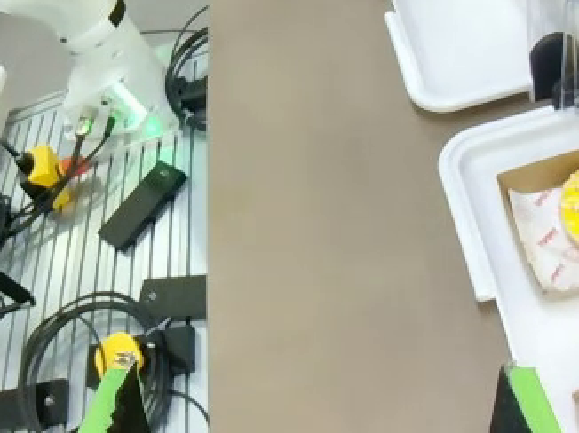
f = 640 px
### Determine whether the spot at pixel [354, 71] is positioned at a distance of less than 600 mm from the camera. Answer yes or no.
no

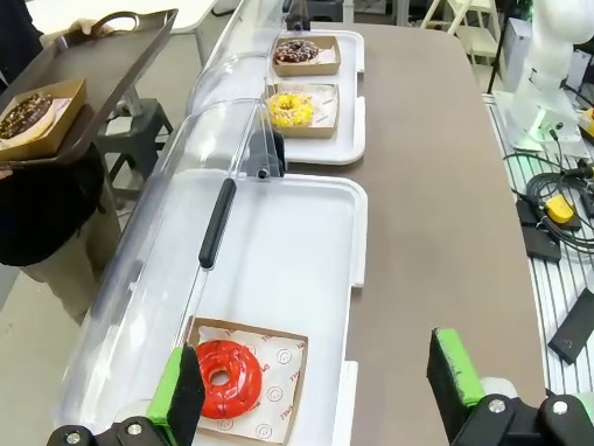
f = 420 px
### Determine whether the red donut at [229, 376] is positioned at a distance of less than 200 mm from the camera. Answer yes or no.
no

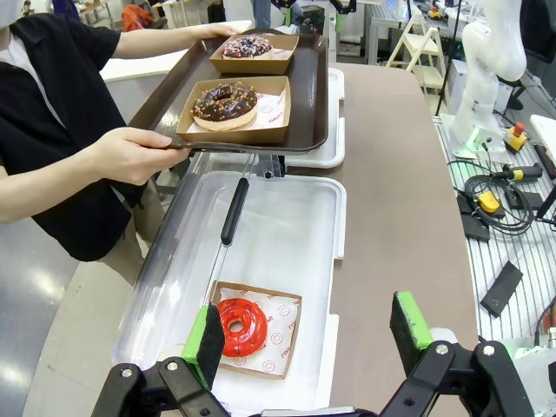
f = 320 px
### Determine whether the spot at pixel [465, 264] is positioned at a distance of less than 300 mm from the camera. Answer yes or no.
no

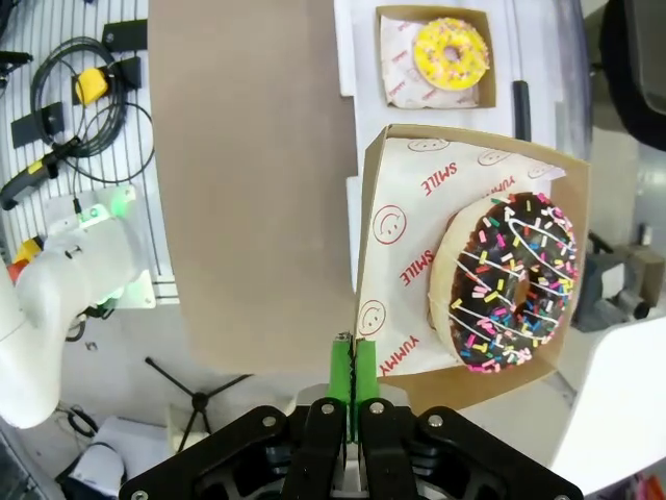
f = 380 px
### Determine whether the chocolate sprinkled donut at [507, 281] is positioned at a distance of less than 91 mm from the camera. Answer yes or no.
no

